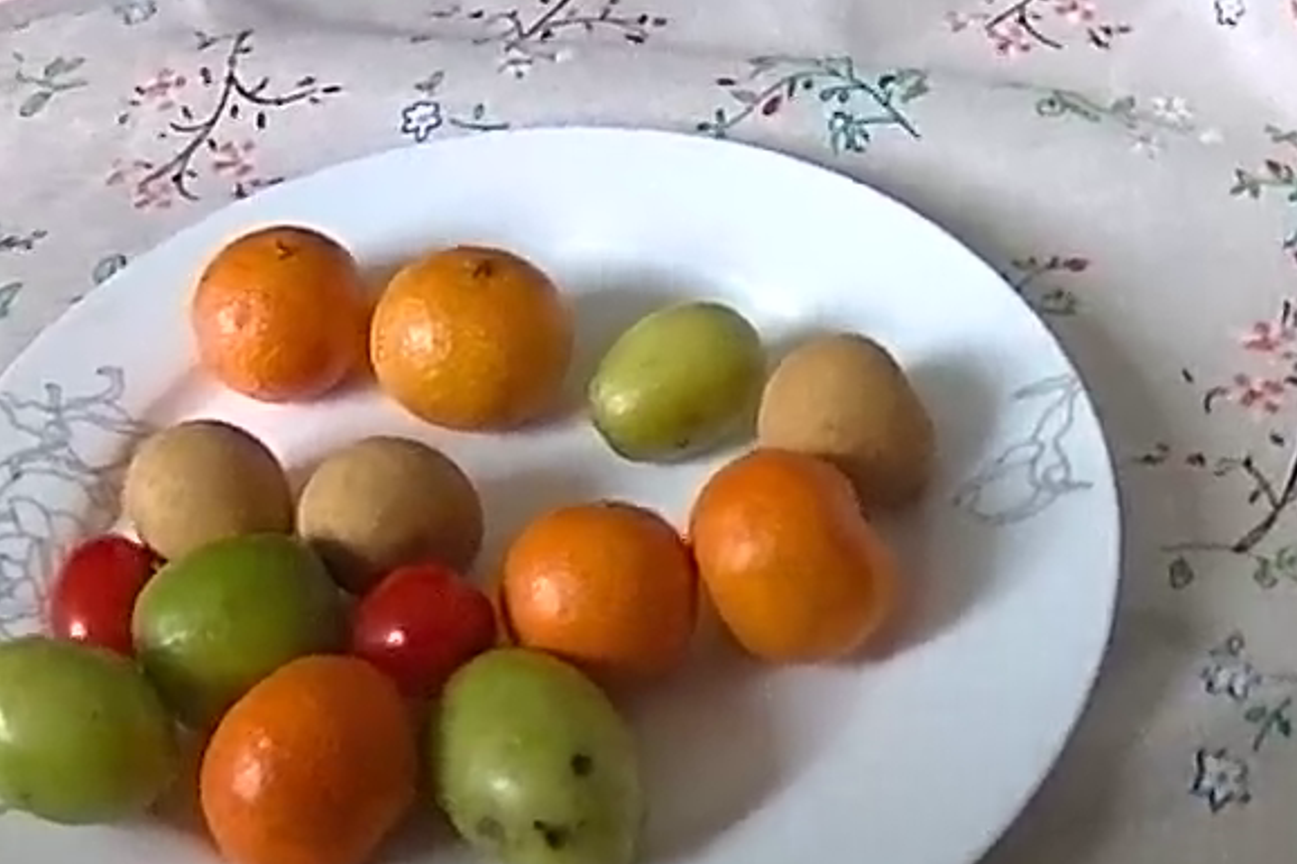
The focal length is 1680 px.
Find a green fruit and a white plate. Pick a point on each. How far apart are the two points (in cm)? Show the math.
Green fruit: at (535, 768), depth ≈ 21.9 cm
White plate: at (822, 809), depth ≈ 23.7 cm
Offset across the image ≈ 3.9 cm
Depth offset = 23.7 − 21.9 = 1.8 cm
Distance = √(offset across the image² + depth offset²) = √(3.9² + 1.8²) = 4.3 cm
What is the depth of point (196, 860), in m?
0.229
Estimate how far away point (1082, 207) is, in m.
0.340
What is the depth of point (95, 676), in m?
0.220
